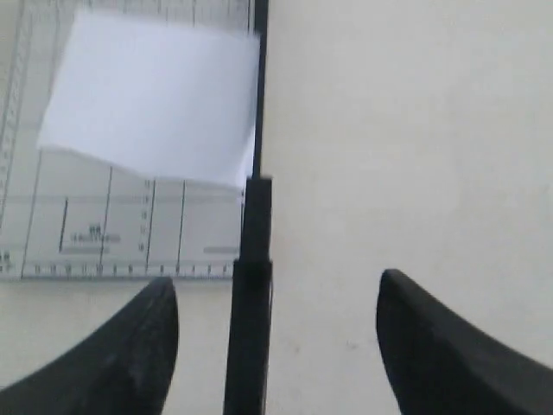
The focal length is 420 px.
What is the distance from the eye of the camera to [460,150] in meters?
0.316

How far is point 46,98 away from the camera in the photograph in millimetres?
305

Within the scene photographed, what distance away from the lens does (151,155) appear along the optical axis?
291 mm

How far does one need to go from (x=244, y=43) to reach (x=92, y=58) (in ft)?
0.364

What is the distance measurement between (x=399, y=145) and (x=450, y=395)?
26.1 centimetres

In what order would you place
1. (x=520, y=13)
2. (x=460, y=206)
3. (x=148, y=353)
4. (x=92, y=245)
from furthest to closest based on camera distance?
(x=520, y=13) → (x=460, y=206) → (x=92, y=245) → (x=148, y=353)

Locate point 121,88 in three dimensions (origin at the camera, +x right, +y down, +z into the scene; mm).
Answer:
(-108, -71, 303)

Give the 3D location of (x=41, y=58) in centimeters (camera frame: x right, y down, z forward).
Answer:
(-16.9, -9.5, 31.2)

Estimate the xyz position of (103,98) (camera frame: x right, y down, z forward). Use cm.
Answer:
(-12.1, -6.3, 30.2)

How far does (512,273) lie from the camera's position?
29.3 cm

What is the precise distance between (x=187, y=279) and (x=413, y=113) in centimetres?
20.5

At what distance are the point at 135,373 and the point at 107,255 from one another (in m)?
0.205

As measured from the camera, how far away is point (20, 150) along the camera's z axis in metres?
0.297

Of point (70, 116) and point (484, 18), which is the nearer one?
point (70, 116)

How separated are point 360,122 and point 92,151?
19.5 cm

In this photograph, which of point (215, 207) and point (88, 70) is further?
point (88, 70)

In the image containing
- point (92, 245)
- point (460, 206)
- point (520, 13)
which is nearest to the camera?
point (92, 245)

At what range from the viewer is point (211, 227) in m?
0.277

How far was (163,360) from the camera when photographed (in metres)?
0.105

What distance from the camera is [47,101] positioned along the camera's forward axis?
0.999 ft

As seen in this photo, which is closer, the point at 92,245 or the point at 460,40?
the point at 92,245

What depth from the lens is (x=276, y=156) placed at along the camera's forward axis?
0.323 m

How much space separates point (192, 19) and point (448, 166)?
8.45 inches
